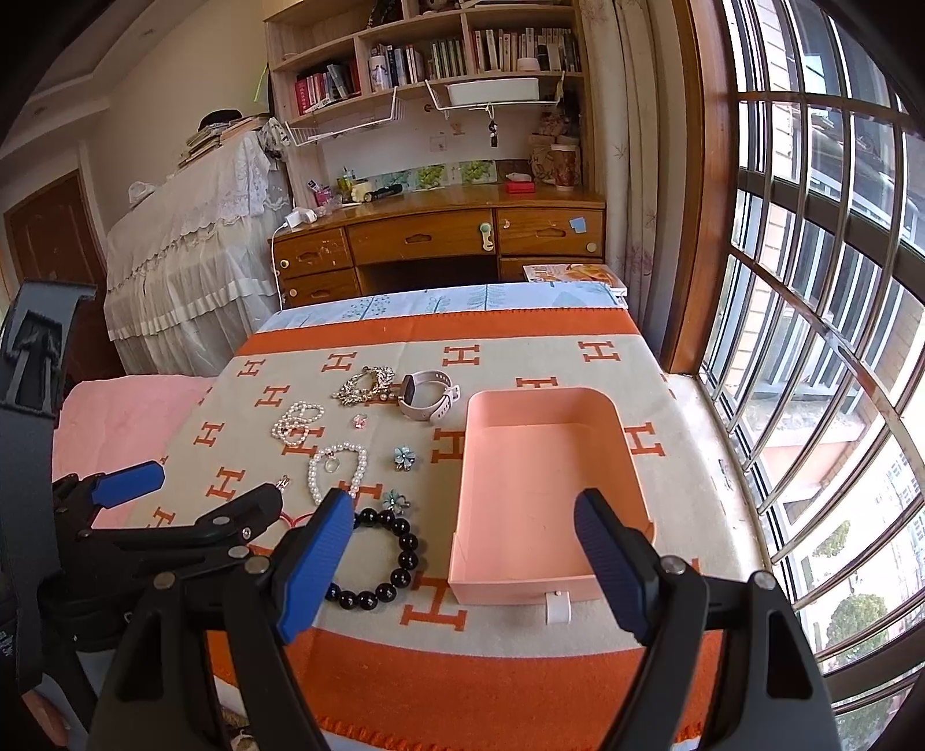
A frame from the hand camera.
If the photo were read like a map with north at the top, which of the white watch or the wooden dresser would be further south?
the white watch
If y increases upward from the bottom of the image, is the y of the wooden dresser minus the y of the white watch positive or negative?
positive
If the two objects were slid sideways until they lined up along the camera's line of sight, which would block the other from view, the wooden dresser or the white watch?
the white watch
